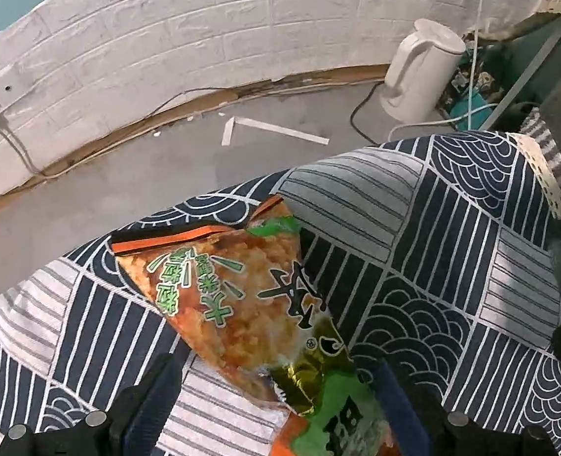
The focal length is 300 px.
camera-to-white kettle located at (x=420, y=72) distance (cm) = 52.8
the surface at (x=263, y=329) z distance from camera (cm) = 9.1
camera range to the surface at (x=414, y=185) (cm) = 16.8
